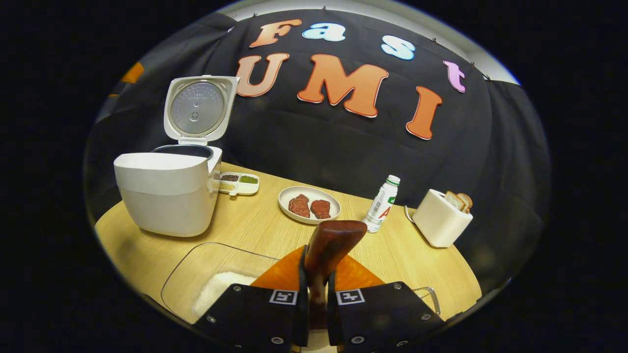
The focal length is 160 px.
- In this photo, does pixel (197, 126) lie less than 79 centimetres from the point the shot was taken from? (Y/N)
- Y
